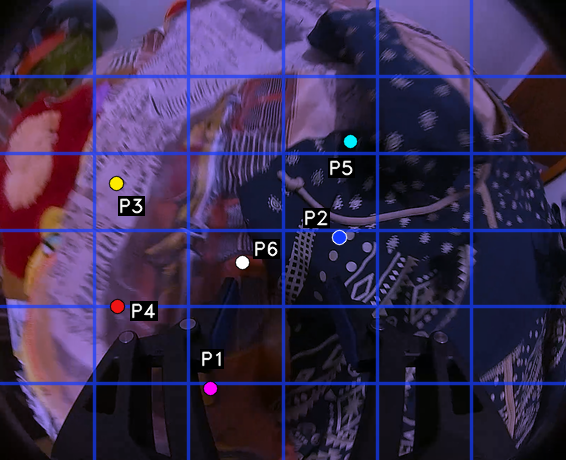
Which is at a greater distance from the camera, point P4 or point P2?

The farther one is point P2.

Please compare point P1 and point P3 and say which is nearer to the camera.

Point P1, it seems.

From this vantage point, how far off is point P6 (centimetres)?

Close to 14 centimeters.

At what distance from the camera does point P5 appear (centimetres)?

Approximately 16 centimeters.

